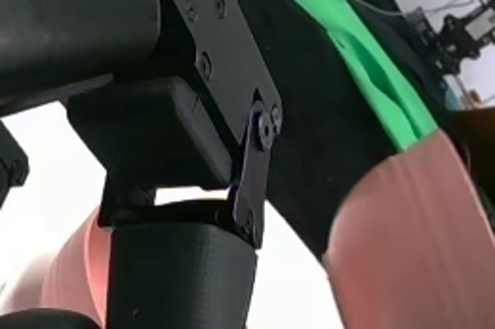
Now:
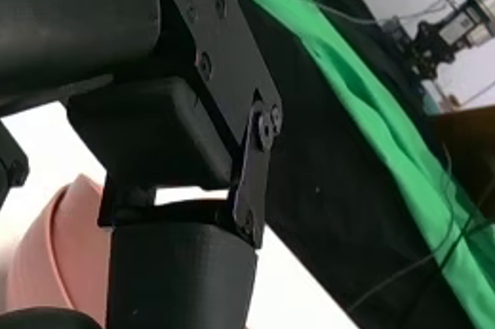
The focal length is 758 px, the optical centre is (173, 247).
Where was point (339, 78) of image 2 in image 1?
[362, 70]
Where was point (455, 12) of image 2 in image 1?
[483, 7]
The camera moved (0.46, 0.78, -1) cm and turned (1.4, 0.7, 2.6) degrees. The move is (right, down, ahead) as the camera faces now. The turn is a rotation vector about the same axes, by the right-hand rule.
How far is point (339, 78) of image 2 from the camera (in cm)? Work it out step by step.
Same point in image 1: (362, 70)
Lens distortion: small
Corrected for the turn = (362, 70) rotated by (-1.4, -0.7, -2.6) degrees = (343, 82)
Disparity in x = 343 - 339 = 4 px, too small to triangulate
Depth ≈ 89.3 cm
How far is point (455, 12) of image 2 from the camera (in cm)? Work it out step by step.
Same point in image 1: (483, 7)
Lens distortion: small
Corrected for the turn = (483, 7) rotated by (-1.4, -0.7, -2.6) degrees = (459, 15)
Disparity in x = 459 - 455 = 4 px, too small to triangulate
Depth ≈ 127.9 cm
